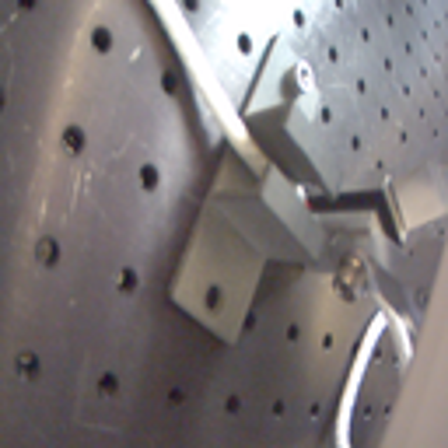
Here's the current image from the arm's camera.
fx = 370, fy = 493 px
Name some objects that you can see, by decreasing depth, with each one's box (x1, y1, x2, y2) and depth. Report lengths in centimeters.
1. white cable: [336, 312, 388, 448]; 15.7 cm
2. metal screw: [294, 60, 315, 94]; 14.1 cm
3. gray metal bracket: [172, 150, 326, 343]; 11.7 cm
4. white cable: [147, 0, 266, 178]; 11.5 cm
5. gray metal bracket: [245, 35, 343, 196]; 11.0 cm

